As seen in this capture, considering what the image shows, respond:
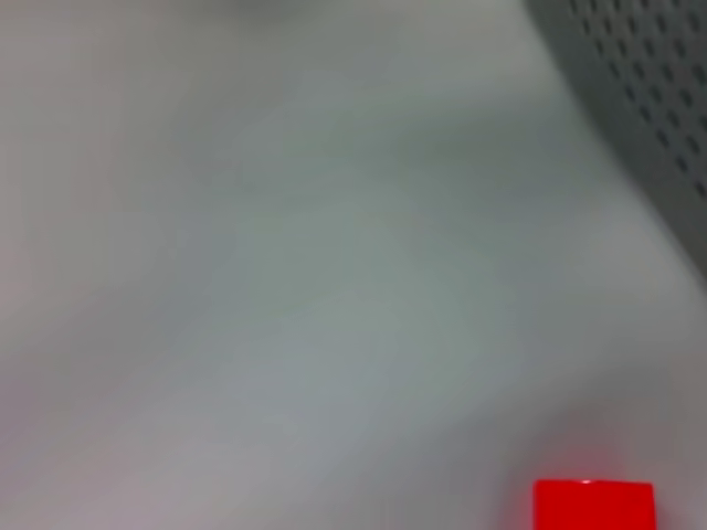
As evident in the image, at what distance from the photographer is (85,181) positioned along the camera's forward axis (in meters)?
0.277

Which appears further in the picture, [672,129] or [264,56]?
[264,56]

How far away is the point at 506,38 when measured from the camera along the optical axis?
0.954 ft

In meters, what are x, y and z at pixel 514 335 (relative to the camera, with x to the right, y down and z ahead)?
(0.055, 0.024, 0.238)

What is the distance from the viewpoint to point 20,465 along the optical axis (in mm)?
231

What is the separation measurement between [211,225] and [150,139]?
5.1 centimetres

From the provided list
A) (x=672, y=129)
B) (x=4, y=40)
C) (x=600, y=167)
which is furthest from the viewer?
(x=4, y=40)

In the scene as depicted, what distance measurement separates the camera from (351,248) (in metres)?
0.256

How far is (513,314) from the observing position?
24.1 cm

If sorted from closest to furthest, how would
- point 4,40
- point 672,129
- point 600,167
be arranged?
point 672,129 → point 600,167 → point 4,40

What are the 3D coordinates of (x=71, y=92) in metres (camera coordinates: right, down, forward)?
(-0.127, -0.077, 0.297)

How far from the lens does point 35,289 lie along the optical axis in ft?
0.848

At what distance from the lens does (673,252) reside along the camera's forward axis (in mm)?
246

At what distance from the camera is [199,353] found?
0.798ft

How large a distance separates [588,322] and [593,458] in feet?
0.153

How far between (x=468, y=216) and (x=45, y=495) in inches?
7.04

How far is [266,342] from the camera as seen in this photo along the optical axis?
0.798 feet

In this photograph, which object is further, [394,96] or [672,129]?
[394,96]

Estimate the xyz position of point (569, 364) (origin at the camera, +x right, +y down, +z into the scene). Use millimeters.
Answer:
(72, 34, 232)

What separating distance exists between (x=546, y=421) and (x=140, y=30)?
24.3 cm

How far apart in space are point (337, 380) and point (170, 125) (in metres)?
0.134

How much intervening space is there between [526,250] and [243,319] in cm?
10.9

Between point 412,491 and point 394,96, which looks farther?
point 394,96
